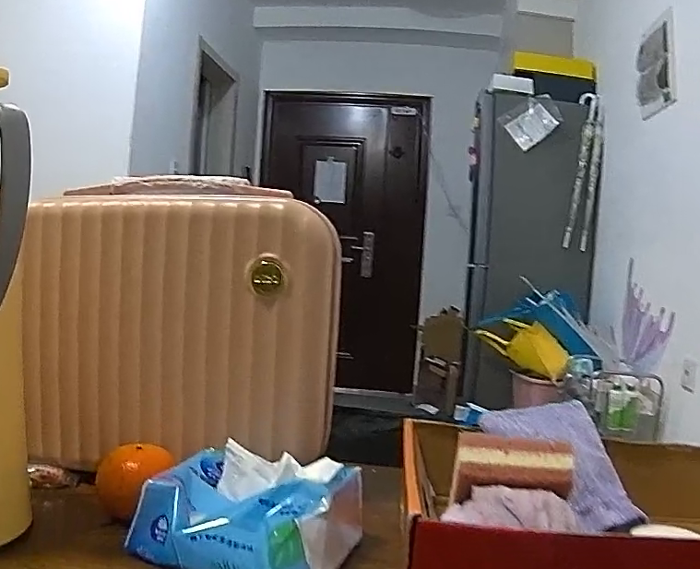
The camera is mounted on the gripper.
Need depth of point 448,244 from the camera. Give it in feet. The camera is 16 ft from point 448,244.
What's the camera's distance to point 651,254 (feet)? The camera is 7 ft from point 651,254.
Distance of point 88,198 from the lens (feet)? The depth is 2 ft.
